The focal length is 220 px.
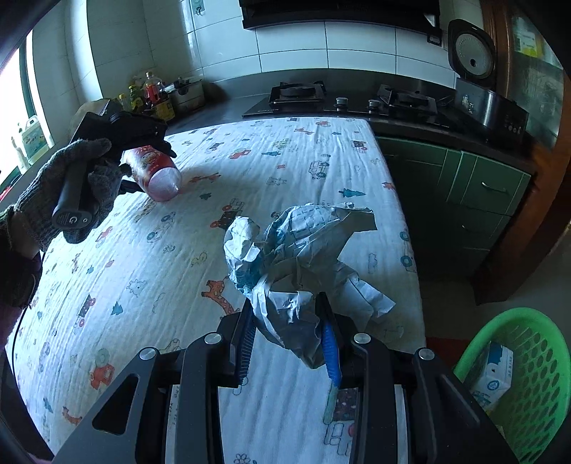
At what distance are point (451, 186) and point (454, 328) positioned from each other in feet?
2.144

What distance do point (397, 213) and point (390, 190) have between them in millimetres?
46

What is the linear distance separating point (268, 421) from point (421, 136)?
0.687 meters

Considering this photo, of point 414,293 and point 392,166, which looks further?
point 392,166

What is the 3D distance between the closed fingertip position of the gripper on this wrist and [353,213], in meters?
0.069

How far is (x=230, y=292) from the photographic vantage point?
176mm

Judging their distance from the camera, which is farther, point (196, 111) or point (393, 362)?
point (196, 111)

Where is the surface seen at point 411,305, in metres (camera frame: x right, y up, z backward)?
(0.099, -0.049, -0.147)

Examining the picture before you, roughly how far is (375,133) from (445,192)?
1.041 feet

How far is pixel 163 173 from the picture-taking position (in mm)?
253

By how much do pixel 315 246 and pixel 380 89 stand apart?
901 millimetres

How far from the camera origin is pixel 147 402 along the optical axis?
0.138ft

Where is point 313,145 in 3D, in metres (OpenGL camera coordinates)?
(0.050, 0.167, -0.351)

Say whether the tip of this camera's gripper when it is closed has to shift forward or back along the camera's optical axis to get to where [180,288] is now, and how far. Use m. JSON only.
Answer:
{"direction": "forward", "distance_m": 0.053}

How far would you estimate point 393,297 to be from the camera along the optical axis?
0.507ft

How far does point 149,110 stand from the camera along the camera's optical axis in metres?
0.695

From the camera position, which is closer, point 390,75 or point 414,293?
point 414,293

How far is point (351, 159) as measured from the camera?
0.308 metres

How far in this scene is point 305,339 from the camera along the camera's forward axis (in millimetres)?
104

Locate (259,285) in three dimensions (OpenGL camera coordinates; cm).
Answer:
(-1.2, -1.9, -10.0)

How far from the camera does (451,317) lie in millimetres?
773

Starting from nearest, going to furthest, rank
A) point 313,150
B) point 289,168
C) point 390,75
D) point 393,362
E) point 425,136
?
point 393,362, point 289,168, point 313,150, point 425,136, point 390,75

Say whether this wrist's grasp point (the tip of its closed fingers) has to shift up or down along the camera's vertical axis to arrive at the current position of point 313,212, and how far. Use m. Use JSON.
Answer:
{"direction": "up", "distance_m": 0.055}

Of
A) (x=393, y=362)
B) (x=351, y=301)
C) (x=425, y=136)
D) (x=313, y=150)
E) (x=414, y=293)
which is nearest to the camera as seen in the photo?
(x=393, y=362)

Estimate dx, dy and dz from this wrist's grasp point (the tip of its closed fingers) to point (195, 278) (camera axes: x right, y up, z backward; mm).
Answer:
(-83, 4, -59)

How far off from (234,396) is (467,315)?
3.788 feet

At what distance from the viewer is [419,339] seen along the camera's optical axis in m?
0.127
